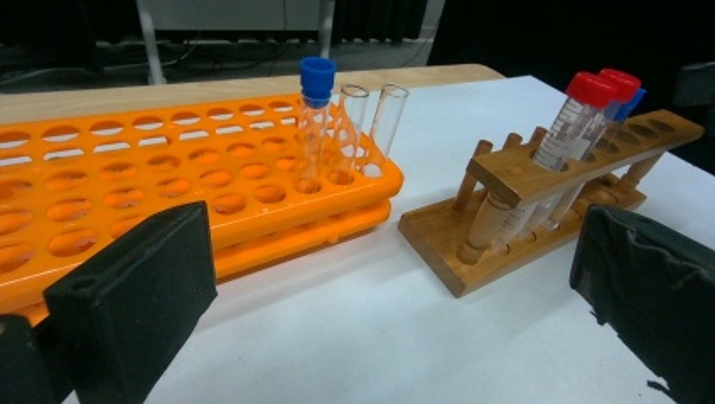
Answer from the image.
Given the orange rack seen at (98,170) and the wooden tube rack seen at (435,226), return the one closer to the camera.
The orange rack.
